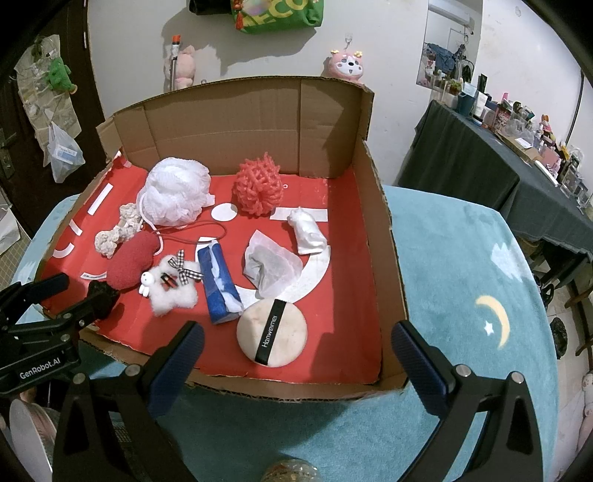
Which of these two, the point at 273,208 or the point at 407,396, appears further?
the point at 273,208

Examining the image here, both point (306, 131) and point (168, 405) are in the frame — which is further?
point (306, 131)

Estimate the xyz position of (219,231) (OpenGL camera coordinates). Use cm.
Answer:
(-8.5, 2.8, -23.7)

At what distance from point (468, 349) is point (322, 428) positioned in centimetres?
15.6

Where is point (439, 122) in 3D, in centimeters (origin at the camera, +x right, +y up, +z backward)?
(61.5, 58.0, -71.0)

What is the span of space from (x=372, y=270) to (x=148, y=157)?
34.6cm

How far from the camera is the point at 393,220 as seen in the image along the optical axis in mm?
261

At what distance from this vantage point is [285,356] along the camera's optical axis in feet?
0.50

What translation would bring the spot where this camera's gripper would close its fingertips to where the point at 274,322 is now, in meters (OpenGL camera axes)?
(-0.018, -0.013, -0.039)

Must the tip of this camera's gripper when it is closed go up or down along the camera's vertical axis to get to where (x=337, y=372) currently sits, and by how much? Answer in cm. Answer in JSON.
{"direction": "down", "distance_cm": 4.9}

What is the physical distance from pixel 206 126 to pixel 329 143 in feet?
0.52

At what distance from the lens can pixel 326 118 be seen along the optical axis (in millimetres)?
228

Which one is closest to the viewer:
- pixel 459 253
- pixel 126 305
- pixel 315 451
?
pixel 315 451

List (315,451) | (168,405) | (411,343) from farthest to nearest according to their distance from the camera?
(315,451) > (411,343) > (168,405)

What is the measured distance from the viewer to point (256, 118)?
0.23m

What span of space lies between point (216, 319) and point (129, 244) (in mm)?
124

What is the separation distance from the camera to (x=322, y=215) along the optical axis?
258mm

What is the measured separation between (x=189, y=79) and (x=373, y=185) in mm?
1064

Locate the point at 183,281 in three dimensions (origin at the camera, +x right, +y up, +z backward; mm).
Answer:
(-100, -21, -183)

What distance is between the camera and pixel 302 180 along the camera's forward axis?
0.29 meters

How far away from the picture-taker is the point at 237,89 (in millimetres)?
202

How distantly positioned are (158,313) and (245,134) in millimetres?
227

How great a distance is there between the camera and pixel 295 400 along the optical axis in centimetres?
11.0

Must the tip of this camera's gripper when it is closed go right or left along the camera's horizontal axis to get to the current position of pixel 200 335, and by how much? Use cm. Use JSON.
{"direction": "left", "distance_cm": 4.9}

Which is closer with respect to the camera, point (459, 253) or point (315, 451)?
point (315, 451)

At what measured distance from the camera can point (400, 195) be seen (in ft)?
0.96

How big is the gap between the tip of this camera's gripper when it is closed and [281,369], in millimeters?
55
